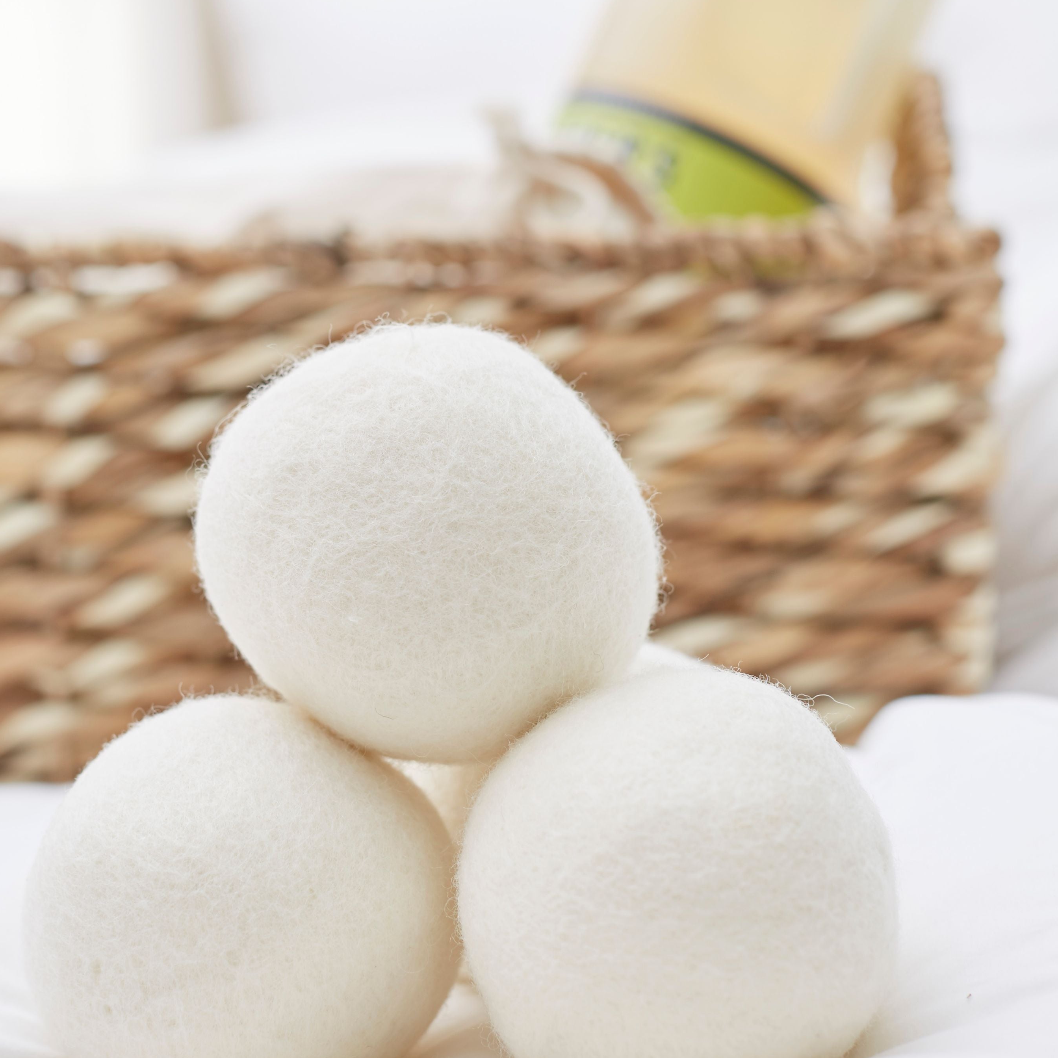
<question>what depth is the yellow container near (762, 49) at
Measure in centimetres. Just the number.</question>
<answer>62.4</answer>
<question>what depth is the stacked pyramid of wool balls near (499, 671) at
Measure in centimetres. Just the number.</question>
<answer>35.5</answer>
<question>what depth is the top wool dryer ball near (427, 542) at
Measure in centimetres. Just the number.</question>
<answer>35.1</answer>
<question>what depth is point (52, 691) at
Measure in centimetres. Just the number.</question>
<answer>48.5</answer>
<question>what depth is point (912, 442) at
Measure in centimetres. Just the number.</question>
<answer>48.9</answer>
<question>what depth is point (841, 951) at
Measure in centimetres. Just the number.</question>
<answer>34.7</answer>
